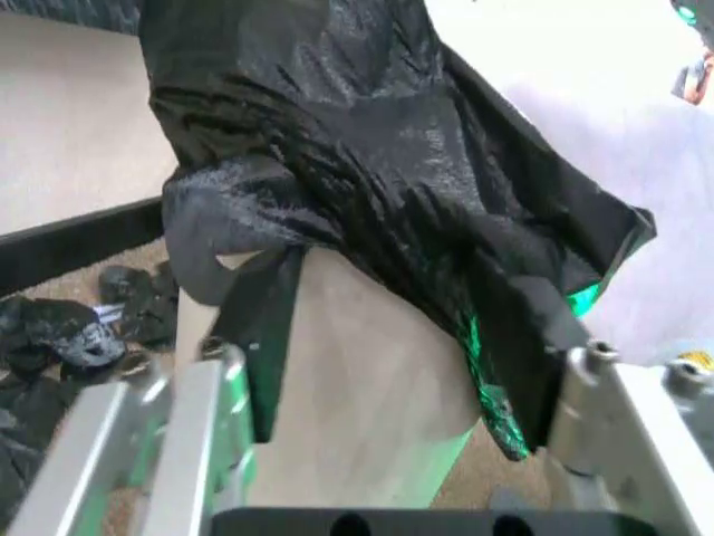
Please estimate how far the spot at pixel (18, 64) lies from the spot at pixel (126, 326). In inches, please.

8.5

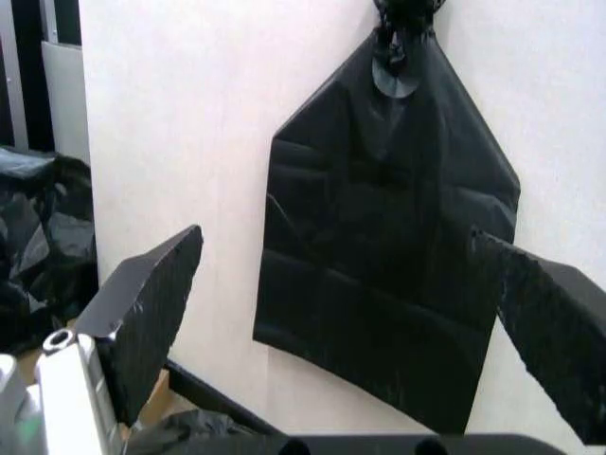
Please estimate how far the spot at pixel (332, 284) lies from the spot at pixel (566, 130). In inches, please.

11.4

